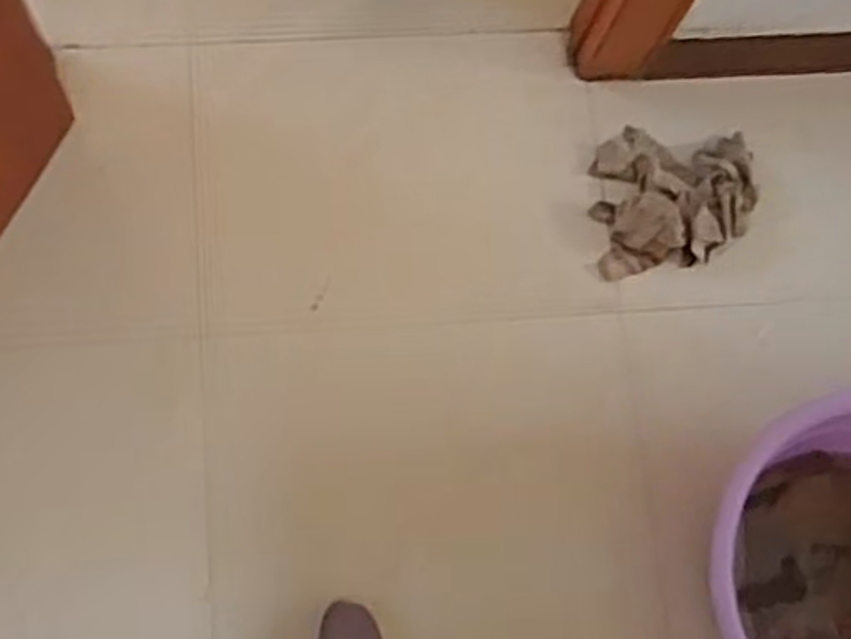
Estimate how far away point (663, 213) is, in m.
1.401
